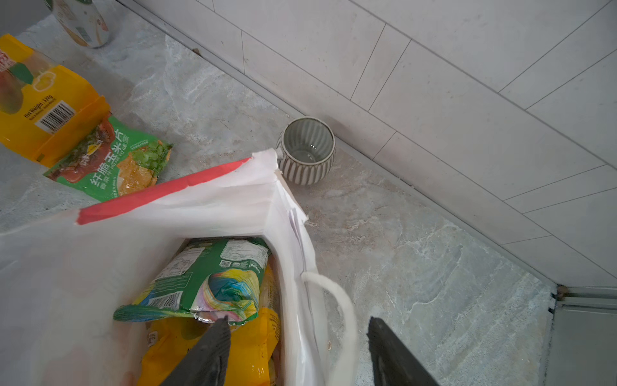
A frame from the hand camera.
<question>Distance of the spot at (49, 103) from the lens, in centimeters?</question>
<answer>31.4 centimeters</answer>
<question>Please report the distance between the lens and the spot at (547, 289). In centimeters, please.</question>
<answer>41.5 centimeters</answer>
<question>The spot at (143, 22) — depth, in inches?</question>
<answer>18.1 inches</answer>
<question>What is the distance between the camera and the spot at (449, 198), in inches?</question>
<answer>17.1 inches</answer>
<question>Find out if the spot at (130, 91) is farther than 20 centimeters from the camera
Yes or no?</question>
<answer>yes</answer>
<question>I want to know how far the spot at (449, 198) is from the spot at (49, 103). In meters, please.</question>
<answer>0.685 meters</answer>
